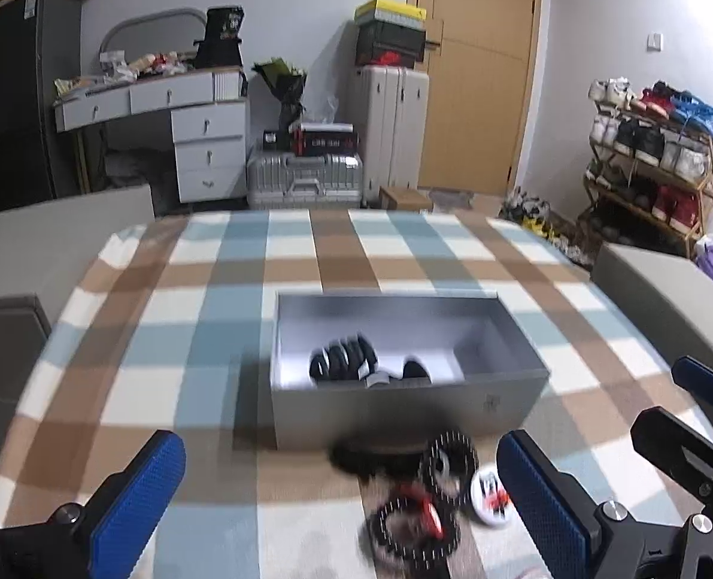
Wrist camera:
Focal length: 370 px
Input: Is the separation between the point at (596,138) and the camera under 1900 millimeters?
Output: yes
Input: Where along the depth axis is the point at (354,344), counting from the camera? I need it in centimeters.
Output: 25.2 centimeters
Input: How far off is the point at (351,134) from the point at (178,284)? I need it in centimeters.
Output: 119.4 centimeters
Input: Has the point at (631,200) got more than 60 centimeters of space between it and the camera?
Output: yes
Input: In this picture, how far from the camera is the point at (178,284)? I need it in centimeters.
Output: 38.4 centimeters
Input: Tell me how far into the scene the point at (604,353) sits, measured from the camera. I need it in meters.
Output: 0.342 meters
